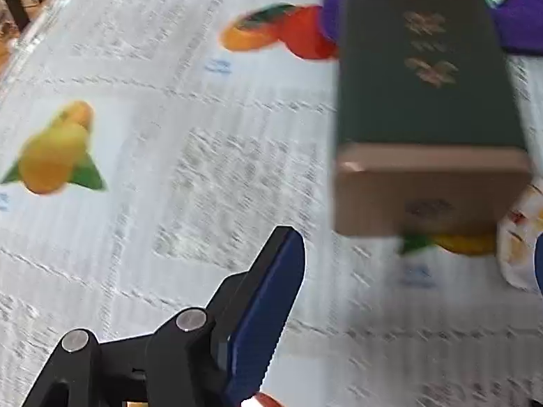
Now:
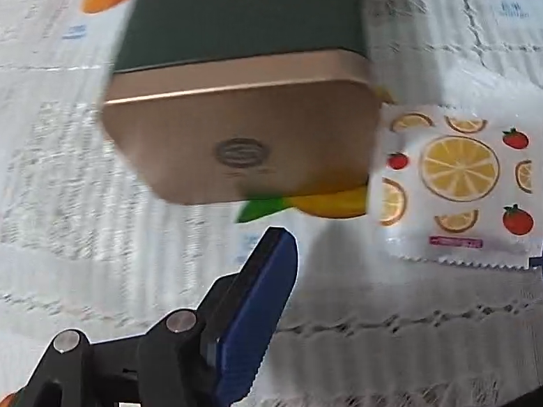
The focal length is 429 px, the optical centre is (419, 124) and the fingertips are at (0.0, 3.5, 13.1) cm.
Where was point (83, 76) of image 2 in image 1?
[236, 112]
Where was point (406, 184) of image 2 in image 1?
[524, 236]
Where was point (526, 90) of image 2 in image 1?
out of view
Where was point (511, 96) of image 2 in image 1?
out of view
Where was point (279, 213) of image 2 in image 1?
[427, 248]
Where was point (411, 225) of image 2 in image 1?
[526, 265]
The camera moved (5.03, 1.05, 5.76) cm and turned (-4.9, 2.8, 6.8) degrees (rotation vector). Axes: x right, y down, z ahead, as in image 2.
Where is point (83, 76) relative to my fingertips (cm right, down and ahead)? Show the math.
Same point in image 1: (236, 112)
Lens distortion: too large to triangulate
Depth by eye ≈ 16.1 cm
Right of the camera ≈ -16.4 cm
Down from the camera ≈ -2.4 cm
Offset = (right, down, depth) - fingertips = (-16.4, -2.4, 16.1) - (0.0, 3.5, 13.1) = (-16.4, -5.9, 3.0) cm
Is that point where the fingertips would close? no
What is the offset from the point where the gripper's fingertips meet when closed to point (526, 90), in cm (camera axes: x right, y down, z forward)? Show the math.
Same point in image 1: out of view, so can't triangulate
Depth by eye ≈ 17.1 cm
Right of the camera = (x - centre x) × depth / focal length = (526 - 419) × 17.1 / 429 = 4.3 cm
Down from the camera = (y - centre y) × depth / focal length = (90 - 124) × 17.1 / 429 = -1.4 cm
Offset = (right, down, depth) - fingertips = (4.3, -1.4, 17.1) - (0.0, 3.5, 13.1) = (4.3, -4.9, 4.0) cm
Is that point where the fingertips would close? no
